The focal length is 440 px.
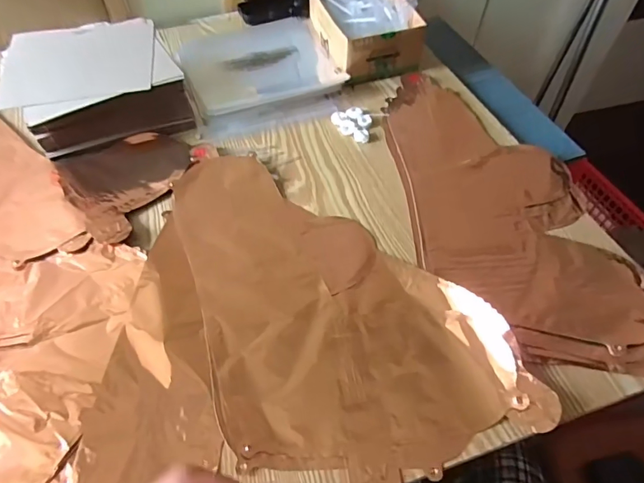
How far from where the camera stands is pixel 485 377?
387 millimetres

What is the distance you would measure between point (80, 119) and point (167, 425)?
1.323 ft

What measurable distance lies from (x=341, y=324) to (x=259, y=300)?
89mm

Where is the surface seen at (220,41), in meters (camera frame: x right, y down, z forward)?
(-0.169, -0.332, 0.733)

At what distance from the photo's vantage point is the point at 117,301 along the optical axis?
0.437 meters

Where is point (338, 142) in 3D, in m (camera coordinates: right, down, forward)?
(0.022, -0.132, 0.597)

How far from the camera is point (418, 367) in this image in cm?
40.1

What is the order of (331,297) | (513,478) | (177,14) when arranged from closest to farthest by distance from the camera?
(331,297), (513,478), (177,14)

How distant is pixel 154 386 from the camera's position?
383 millimetres

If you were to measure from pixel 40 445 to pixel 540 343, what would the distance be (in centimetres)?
45.5

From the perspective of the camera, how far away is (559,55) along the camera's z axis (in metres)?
1.189

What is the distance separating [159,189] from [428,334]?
0.359 metres

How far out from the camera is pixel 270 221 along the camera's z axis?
0.515 m

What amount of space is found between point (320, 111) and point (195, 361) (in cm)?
40.0

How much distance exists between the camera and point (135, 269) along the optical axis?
45.7cm

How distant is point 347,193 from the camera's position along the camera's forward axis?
0.540 meters

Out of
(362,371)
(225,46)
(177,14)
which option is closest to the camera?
(362,371)

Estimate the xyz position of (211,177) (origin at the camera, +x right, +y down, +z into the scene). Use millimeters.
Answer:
(-139, -79, 546)

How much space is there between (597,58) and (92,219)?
1.536 m

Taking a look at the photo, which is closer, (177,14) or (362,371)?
(362,371)

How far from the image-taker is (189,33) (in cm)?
78.3

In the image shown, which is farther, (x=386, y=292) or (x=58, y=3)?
(x=58, y=3)

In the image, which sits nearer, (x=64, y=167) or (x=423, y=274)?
(x=423, y=274)
